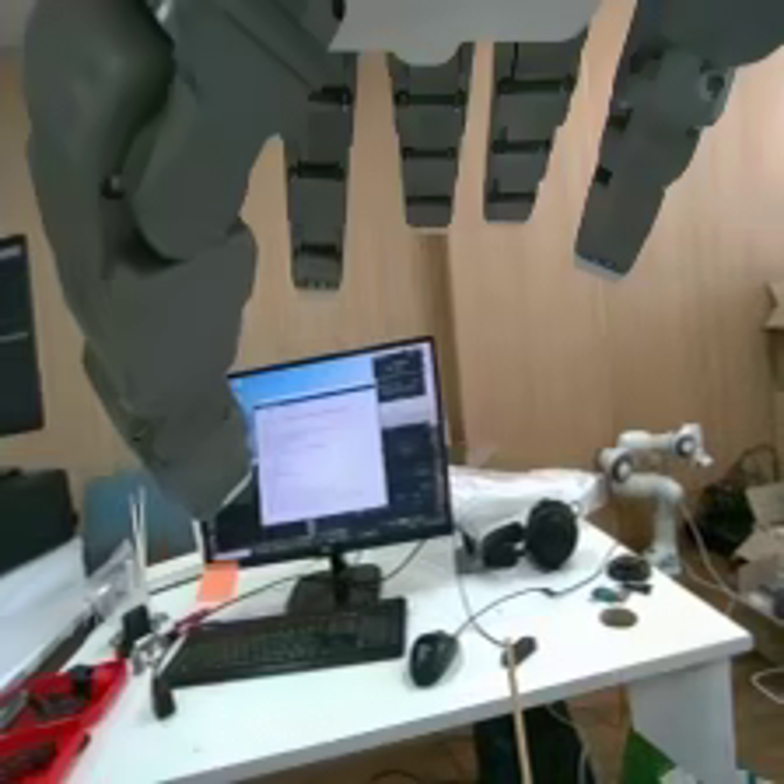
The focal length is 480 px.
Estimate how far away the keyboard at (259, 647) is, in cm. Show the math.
Physical span ≈ 41.9 cm
Edges: (173, 659), (402, 628)
Span in the image = √((402 - 173)² + (659 - 628)²) = 231 px
Distance from the camera = focal length · physical span / span in the image = 480 · 41.9 / 231 = 87.1 cm
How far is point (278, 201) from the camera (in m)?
2.550
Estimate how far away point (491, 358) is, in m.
2.501
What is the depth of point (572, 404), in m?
2.543
